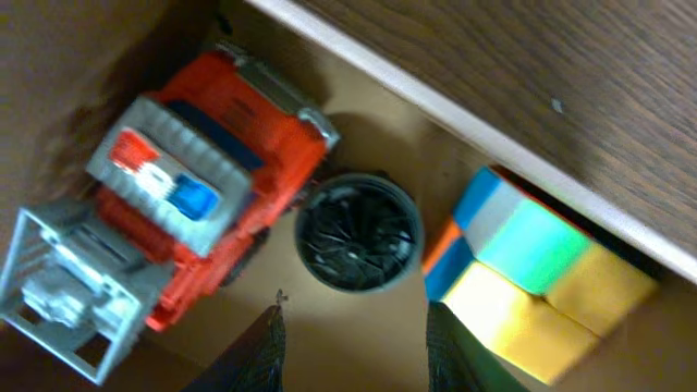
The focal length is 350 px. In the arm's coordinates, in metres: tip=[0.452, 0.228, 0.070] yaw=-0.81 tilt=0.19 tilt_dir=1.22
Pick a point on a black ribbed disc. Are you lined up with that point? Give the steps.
Black ribbed disc: at (358, 231)
Where the gripper would land: (356, 251)
Offset right in the picture ≈ 0.001 m
Offset up in the picture ≈ 0.008 m
Picture right, in the arm's axes = (cos(yaw), sin(yaw)) = (cos(-0.81), sin(-0.81)) = (0.689, -0.724)
Picture up, in the arm's axes = (-sin(yaw), cos(yaw)) = (0.724, 0.689)
Move = offset right × picture right + offset up × picture up = 0.001 × (0.689, -0.724) + 0.008 × (0.724, 0.689) = (0.006, 0.005) m
New position = tip + move = (0.452, 0.228) + (0.006, 0.005) = (0.458, 0.233) m
Distance to move = √(0.006² + 0.005²) = 0.008 m
Lined up (within 0.02 m)? 0.008 < 0.02, so yes
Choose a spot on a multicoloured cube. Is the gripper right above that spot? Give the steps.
Multicoloured cube: at (534, 267)
Where the gripper would land: (356, 251)
Offset right in the picture ≈ 0.057 m
Offset up in the picture ≈ 0.008 m, ignoring height (the point only appears below the landing spot because of the viewpoint)
Picture right, in the arm's axes = (cos(yaw), sin(yaw)) = (cos(-0.81), sin(-0.81)) = (0.689, -0.724)
Picture up, in the arm's axes = (-sin(yaw), cos(yaw)) = (0.724, 0.689)
Move = offset right × picture right + offset up × picture up = 0.057 × (0.689, -0.724) + 0.008 × (0.724, 0.689) = (0.045, -0.036) m
New position = tip + move = (0.452, 0.228) + (0.045, -0.036) = (0.497, 0.192) m
Distance to move = √(0.045² + (-0.036)²) = 0.058 m
Lined up (within 0.02 m)? 0.058 ≥ 0.02, so no
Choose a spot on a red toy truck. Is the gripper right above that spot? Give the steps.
Red toy truck: at (186, 207)
Where the gripper would land: (356, 251)
Offset right in the picture ≈ -0.043 m
Offset up in the picture ≈ 0.030 m
Picture right, in the arm's axes = (cos(yaw), sin(yaw)) = (cos(-0.81), sin(-0.81)) = (0.689, -0.724)
Picture up, in the arm's axes = (-sin(yaw), cos(yaw)) = (0.724, 0.689)
Move = offset right × picture right + offset up × picture up = -0.043 × (0.689, -0.724) + 0.030 × (0.724, 0.689) = (-0.008, 0.052) m
New position = tip + move = (0.452, 0.228) + (-0.008, 0.052) = (0.444, 0.280) m
Distance to move = √((-0.008)² + 0.052²) = 0.053 m
Lined up (within 0.02 m)? 0.053 ≥ 0.02, so no
